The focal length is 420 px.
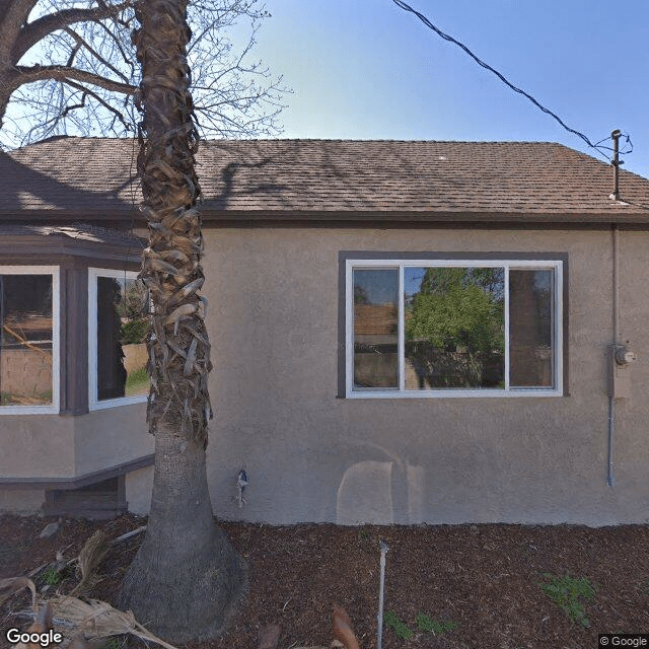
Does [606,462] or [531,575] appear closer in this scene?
[531,575]

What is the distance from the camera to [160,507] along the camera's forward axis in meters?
3.32

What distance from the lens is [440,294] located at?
4793mm

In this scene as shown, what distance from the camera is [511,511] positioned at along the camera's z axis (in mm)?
4707

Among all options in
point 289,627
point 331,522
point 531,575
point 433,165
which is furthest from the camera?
point 433,165

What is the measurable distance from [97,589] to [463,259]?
4.77 m

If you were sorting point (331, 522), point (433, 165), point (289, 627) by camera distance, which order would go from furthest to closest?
point (433, 165)
point (331, 522)
point (289, 627)

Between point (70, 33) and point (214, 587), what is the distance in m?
6.81

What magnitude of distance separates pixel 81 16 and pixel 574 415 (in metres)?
7.74

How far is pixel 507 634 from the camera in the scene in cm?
328

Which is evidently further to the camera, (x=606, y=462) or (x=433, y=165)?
(x=433, y=165)

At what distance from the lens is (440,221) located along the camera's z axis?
4.66 metres

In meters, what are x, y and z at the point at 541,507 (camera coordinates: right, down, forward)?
(2.44, 2.07, 4.71)

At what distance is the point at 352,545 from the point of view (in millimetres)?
4250

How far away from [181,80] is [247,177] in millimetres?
1937

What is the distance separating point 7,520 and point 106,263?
3075 mm

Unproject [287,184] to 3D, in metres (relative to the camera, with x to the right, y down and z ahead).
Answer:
(-0.45, -1.71, 5.09)

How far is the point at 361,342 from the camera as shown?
4750 mm

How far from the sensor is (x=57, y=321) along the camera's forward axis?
13.2ft

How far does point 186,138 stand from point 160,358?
1.76m

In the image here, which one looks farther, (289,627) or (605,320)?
(605,320)

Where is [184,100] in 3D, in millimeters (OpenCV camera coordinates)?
(-1131, -1800, 3359)

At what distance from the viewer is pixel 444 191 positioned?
16.4ft
